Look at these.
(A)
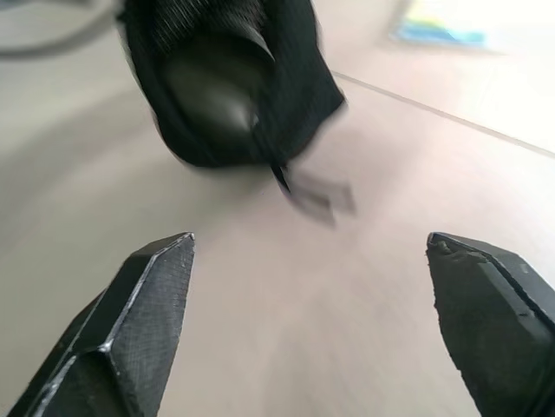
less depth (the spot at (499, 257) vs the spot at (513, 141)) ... the spot at (499, 257)
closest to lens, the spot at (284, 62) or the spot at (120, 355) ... the spot at (120, 355)
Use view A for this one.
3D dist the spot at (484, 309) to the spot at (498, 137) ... 19 centimetres
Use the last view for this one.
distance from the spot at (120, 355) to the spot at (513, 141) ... 25 centimetres
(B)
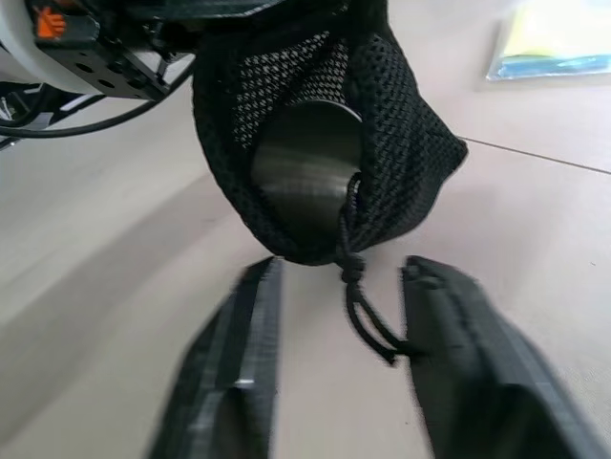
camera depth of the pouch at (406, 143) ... 12 centimetres
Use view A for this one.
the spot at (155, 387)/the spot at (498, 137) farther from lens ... the spot at (498, 137)
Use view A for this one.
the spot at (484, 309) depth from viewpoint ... 7 centimetres
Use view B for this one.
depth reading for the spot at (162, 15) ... 13 centimetres
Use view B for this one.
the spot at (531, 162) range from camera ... 23 centimetres
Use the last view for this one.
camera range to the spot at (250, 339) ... 7 centimetres
